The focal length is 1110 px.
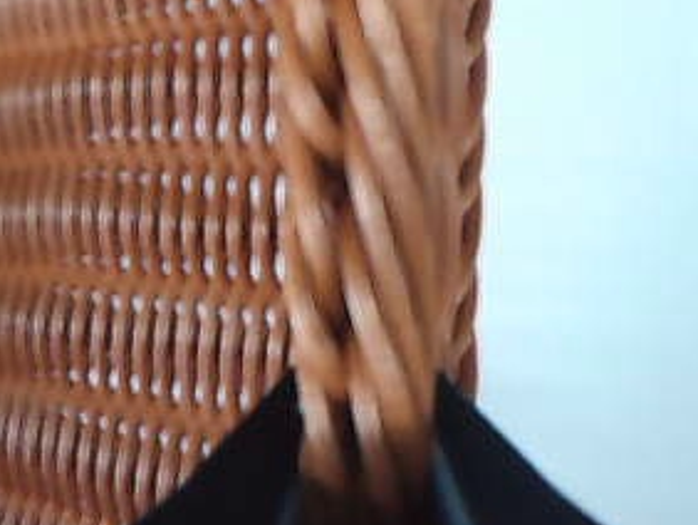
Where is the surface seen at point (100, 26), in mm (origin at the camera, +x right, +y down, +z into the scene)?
(-49, -47, 217)

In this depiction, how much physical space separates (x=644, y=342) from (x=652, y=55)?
0.279 feet

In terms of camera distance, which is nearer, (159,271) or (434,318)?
(434,318)

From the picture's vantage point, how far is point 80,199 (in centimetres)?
22.1

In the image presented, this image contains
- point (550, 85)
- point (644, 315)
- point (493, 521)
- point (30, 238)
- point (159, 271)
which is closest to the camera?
point (493, 521)

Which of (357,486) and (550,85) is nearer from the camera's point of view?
(357,486)

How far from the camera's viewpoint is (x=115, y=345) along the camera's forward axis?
0.213 metres

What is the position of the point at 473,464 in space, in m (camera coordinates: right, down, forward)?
(0.011, 0.018, 0.104)

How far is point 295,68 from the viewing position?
108mm

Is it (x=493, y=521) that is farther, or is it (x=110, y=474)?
(x=110, y=474)

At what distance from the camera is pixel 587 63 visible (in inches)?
12.95

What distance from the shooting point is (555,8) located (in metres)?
0.339

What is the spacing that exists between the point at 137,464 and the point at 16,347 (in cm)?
4.3

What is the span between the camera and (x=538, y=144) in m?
0.328

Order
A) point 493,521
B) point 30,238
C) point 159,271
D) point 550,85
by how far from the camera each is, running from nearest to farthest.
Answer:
1. point 493,521
2. point 159,271
3. point 30,238
4. point 550,85

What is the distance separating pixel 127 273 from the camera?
0.211 meters

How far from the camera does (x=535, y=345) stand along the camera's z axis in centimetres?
31.2

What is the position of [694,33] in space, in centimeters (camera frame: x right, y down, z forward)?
(10.0, -6.6, 31.7)

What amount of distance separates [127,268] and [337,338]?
110 mm

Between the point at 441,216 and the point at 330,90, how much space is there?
0.68 inches

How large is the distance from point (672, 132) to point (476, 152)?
19.9 centimetres

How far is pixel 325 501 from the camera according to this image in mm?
107
